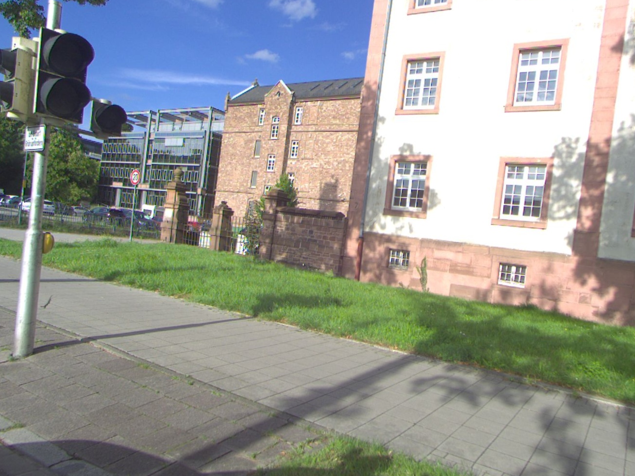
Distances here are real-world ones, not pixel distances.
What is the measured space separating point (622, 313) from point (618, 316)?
0.12m

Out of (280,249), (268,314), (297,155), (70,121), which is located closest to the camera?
(70,121)

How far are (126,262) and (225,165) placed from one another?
55.4m

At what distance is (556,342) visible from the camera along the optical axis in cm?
698

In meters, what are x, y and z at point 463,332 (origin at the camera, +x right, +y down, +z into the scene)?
(2.18, 1.36, 6.94)

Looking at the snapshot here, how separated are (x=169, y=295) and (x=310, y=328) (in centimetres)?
314

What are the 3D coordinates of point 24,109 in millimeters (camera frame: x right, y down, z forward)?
(-2651, -1115, 4660)

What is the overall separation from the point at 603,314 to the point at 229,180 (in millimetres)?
57476

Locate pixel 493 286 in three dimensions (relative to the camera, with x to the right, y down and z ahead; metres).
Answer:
(5.29, 1.40, 13.97)

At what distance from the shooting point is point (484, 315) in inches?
374

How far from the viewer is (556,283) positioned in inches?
511

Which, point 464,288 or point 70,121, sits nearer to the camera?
point 70,121

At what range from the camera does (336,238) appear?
56.4 ft

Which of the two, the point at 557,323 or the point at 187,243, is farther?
the point at 187,243

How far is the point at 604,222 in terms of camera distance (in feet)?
40.8

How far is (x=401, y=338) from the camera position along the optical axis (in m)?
6.50

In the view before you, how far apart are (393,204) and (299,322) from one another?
9.86 metres

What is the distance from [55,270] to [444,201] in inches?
424

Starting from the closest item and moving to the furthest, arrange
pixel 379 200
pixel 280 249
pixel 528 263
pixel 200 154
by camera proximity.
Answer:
pixel 528 263 < pixel 379 200 < pixel 280 249 < pixel 200 154

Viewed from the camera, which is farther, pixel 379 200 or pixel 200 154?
pixel 200 154

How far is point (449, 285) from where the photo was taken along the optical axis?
48.5 ft

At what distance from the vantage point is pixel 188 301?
8577mm

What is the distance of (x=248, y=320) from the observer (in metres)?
7.48
